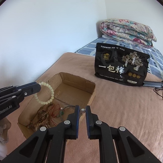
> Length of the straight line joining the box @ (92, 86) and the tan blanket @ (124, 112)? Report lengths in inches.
~6 inches
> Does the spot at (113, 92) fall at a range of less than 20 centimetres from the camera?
no
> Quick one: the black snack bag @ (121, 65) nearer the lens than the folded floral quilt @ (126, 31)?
yes
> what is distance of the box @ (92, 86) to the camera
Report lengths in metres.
~0.26 metres
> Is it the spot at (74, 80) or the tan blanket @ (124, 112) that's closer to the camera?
the tan blanket @ (124, 112)
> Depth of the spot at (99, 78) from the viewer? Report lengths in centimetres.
~34 centimetres
